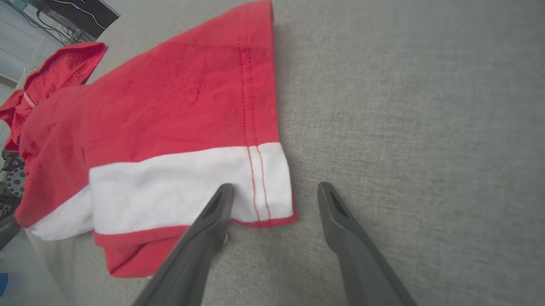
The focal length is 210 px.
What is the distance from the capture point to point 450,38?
0.299ft

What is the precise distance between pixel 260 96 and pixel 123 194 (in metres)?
0.092

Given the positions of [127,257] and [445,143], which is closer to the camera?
[445,143]

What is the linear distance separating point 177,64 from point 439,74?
0.429 feet

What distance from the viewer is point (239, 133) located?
10.8 cm

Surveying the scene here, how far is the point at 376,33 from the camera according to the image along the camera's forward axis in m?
0.109

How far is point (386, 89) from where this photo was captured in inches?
3.80

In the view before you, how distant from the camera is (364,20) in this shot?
0.378ft

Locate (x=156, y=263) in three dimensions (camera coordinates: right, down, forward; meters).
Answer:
(-0.061, 0.061, 0.112)

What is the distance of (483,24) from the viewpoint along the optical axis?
0.087 meters

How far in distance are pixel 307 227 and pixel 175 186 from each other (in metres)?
0.070

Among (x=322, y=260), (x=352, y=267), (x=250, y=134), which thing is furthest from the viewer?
(x=250, y=134)

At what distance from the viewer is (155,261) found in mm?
112

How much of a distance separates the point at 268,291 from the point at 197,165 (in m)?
0.067

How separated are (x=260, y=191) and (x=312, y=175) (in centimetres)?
2.5

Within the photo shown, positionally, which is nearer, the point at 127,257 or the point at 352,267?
the point at 352,267

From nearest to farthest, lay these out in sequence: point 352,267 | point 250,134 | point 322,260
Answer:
point 352,267
point 322,260
point 250,134

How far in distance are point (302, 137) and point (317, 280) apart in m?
0.064

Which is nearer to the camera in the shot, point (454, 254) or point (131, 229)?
point (454, 254)

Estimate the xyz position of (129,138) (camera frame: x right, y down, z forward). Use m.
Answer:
(-0.080, -0.008, 0.119)

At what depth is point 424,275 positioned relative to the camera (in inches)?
2.76

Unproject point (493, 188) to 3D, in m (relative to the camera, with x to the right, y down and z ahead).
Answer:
(0.077, 0.013, 0.069)

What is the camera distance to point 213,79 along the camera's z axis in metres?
0.117
